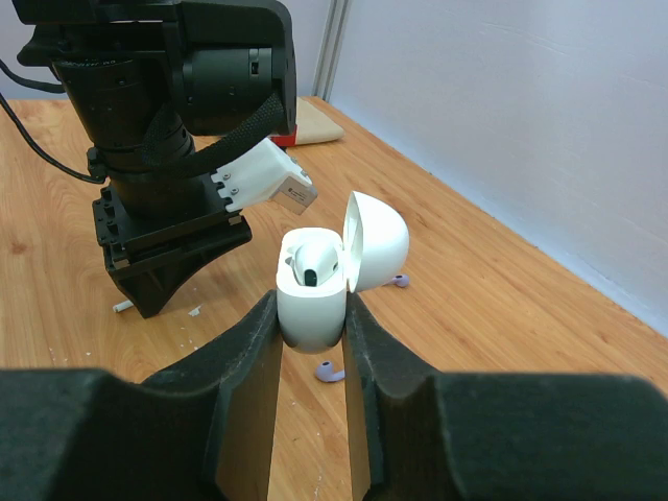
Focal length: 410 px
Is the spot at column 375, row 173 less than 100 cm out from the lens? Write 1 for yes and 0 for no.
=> 1
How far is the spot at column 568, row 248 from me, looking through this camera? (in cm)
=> The spot at column 568, row 248 sits about 59.0 cm away.
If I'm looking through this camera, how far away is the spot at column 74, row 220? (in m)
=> I'd say 0.412 m.
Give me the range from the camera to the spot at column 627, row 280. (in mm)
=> Close to 539 mm.
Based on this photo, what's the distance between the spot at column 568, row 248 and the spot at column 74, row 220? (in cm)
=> Close to 63.6 cm.
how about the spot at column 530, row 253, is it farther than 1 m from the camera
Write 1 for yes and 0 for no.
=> 0
